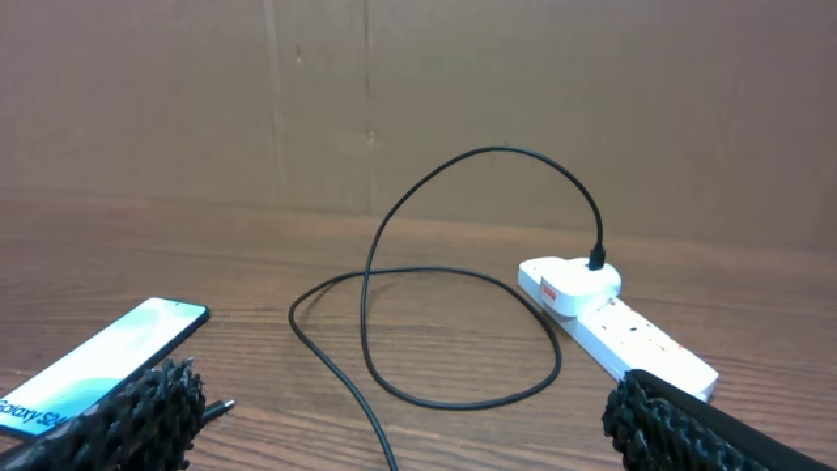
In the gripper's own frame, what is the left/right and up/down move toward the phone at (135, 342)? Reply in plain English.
You'd move 24.8 centimetres to the left and 17.0 centimetres down.
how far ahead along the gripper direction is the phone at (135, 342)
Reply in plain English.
Approx. 22.4 centimetres.
